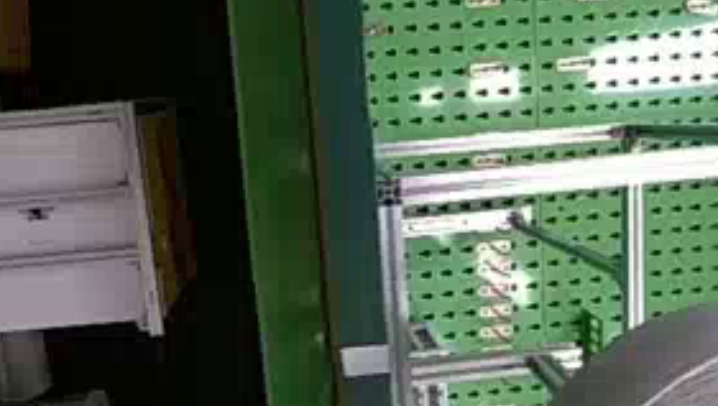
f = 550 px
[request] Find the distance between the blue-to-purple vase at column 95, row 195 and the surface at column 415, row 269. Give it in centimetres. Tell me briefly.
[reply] I can't tell, because I don't see any blue-to-purple vase.
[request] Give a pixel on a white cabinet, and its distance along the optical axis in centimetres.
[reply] column 26, row 167, 78.9cm
